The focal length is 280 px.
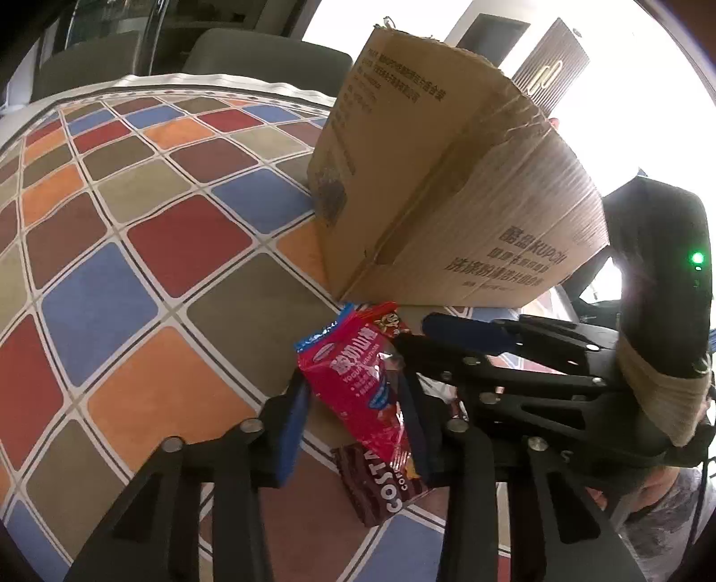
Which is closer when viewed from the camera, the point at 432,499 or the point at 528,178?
the point at 528,178

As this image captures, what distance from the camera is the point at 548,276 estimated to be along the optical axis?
203 millimetres

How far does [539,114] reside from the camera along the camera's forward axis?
0.066 meters

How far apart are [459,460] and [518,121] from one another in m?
0.114

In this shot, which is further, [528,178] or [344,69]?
[344,69]

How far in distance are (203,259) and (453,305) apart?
7.20 inches

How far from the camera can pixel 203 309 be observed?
0.131 m

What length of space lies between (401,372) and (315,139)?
1.004ft

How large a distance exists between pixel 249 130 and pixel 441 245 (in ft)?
0.869

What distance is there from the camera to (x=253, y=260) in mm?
162

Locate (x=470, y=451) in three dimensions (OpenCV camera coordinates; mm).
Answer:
(31, 40, 62)

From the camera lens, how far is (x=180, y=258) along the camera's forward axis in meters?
0.139

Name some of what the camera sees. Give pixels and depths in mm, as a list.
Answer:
- dark brown striped biscuit packet (381, 484): 112 mm
- tall brown cardboard box (439, 179): 95 mm

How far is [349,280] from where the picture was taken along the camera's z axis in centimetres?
15.0

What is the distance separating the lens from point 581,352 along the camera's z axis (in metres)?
0.104

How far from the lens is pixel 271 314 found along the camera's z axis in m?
0.148

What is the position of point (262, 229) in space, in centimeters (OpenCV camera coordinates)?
(-6.4, -5.2, 17.8)

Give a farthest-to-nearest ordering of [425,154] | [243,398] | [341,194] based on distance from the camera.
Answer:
[341,194] → [243,398] → [425,154]
